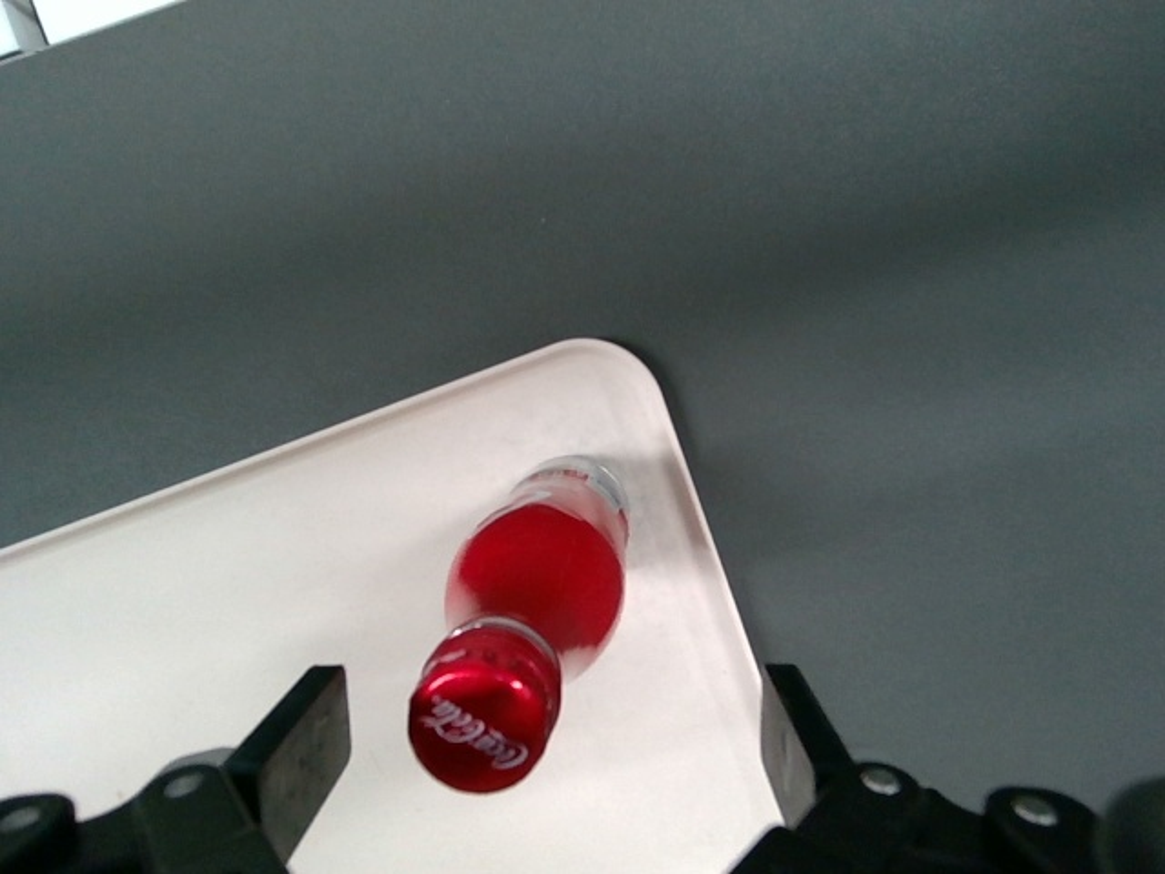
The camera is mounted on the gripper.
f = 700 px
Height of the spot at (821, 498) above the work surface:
0 mm
